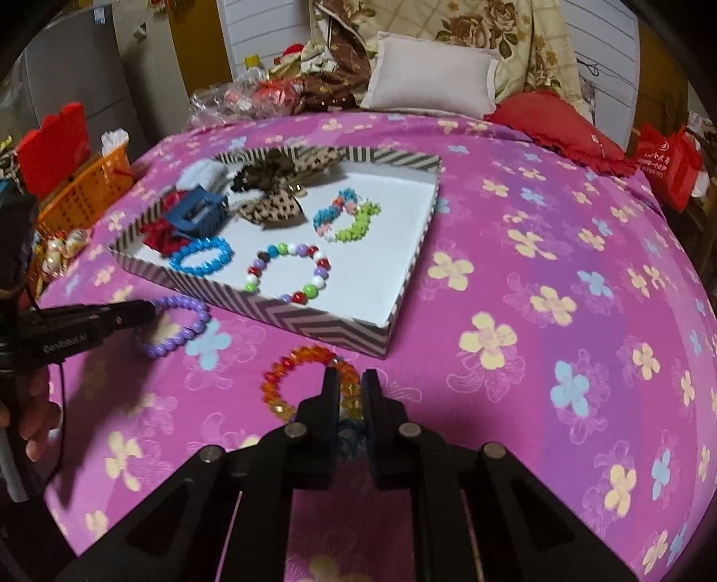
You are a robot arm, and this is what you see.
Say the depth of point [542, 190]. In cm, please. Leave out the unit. 27.2
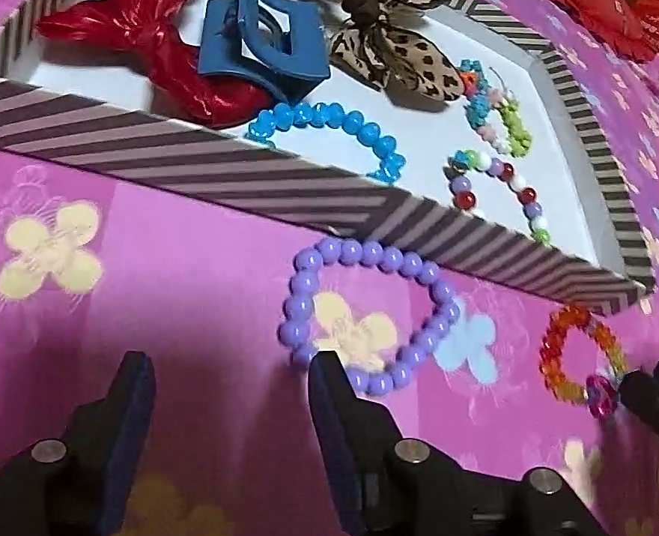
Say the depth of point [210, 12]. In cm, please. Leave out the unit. 18.6
